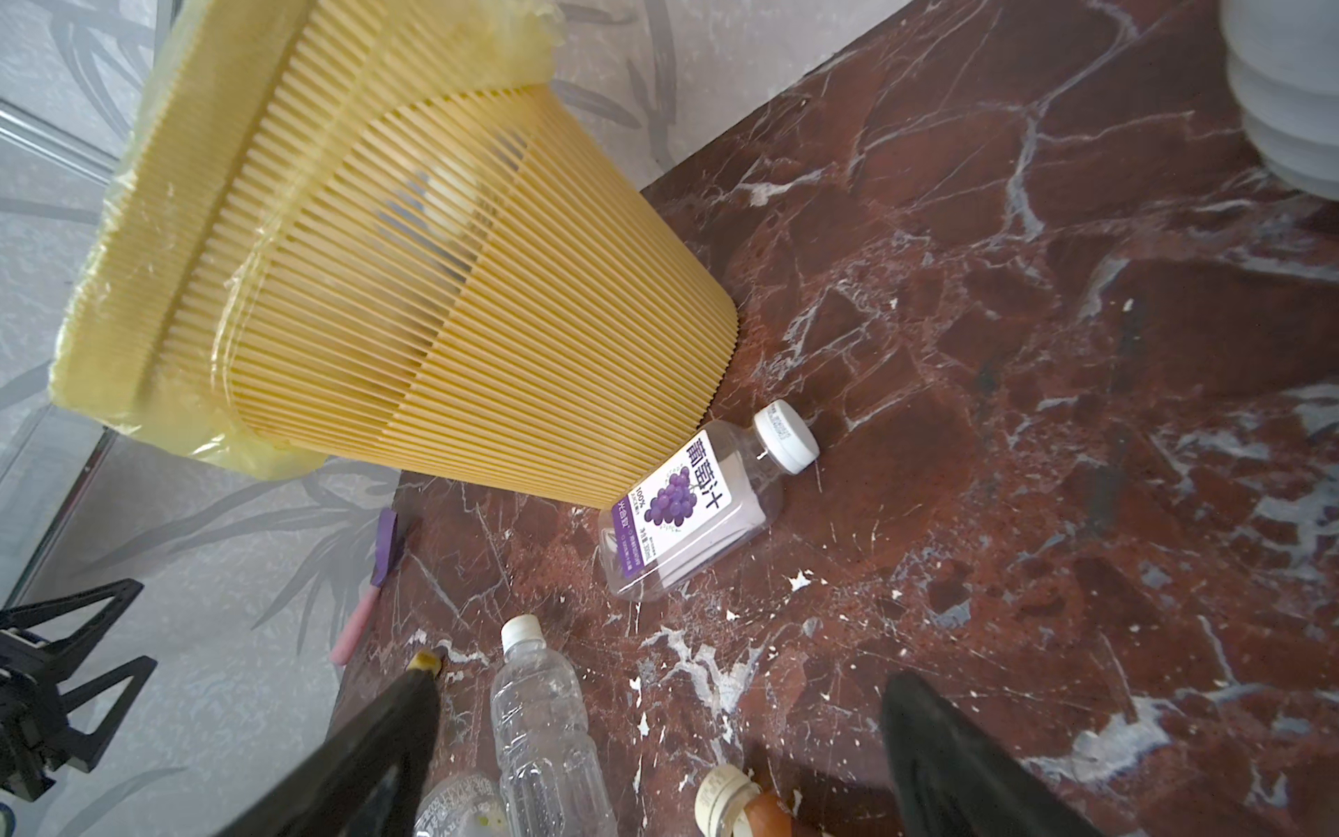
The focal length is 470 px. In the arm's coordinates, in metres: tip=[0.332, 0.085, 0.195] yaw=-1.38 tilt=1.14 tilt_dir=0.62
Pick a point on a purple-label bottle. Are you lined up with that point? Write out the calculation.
Purple-label bottle: at (689, 508)
Going straight down, the gripper lands at: (921, 695)
Error right in the picture: about -0.098 m
Error up in the picture: about 0.096 m
Picture right, in the arm's axes = (cos(yaw), sin(yaw)) = (cos(-1.38), sin(-1.38)) = (0.190, -0.982)
Picture up, in the arm's axes = (-sin(yaw), cos(yaw)) = (0.982, 0.190)
Move = error right * picture right + error up * picture up = -0.098 * (0.190, -0.982) + 0.096 * (0.982, 0.190) = (0.076, 0.114) m
New position = tip + move = (0.332, 0.085) + (0.076, 0.114) = (0.408, 0.199) m
Length of the move = sqrt(0.076^2 + 0.114^2) = 0.137 m
Lined up (within 0.02 m)? 0.137 >= 0.02, so no
